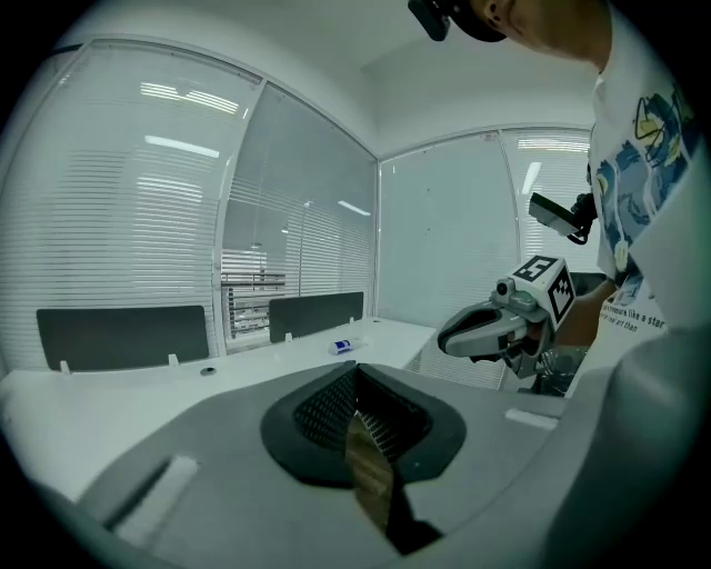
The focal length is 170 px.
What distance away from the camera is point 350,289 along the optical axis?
4.268ft

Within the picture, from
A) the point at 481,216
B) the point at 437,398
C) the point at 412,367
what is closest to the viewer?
the point at 437,398

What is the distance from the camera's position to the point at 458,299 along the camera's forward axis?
1.12 metres

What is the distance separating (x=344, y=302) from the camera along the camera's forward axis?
1.23 meters

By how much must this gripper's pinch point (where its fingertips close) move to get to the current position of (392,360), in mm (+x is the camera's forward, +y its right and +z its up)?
(661, 173, -334)

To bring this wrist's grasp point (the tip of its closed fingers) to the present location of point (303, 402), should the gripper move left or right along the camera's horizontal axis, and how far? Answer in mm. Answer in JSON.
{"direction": "left", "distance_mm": 31}

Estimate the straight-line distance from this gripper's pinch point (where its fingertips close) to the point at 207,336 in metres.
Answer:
0.82

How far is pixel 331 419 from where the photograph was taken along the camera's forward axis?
0.257 ft

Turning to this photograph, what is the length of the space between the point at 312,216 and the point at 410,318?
3.536 ft

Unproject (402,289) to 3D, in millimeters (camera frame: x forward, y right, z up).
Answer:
(1372, 391, -62)

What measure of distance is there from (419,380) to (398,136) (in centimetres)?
198.3

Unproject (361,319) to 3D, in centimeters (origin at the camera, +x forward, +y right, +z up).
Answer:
(143.3, 4.9, -32.6)

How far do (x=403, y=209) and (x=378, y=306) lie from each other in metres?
0.88

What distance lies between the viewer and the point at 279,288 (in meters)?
0.86

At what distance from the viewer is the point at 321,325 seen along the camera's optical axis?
1060 millimetres

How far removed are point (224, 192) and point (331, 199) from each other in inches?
26.86

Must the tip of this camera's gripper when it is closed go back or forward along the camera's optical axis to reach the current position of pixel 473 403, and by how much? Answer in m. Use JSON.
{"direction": "back", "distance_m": 0.056}

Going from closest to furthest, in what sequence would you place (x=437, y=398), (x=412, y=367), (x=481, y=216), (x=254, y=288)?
(x=437, y=398) → (x=254, y=288) → (x=481, y=216) → (x=412, y=367)

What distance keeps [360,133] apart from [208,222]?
149.2 centimetres

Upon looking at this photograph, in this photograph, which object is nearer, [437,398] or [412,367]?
[437,398]

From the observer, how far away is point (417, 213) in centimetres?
126.9

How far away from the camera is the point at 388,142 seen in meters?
1.39

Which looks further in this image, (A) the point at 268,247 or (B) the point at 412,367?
(B) the point at 412,367

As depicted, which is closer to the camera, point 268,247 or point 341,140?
point 268,247

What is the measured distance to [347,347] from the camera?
0.82 metres

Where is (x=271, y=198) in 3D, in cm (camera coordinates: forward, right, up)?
(78.1, -44.6, 44.4)

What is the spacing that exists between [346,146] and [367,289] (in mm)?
1240
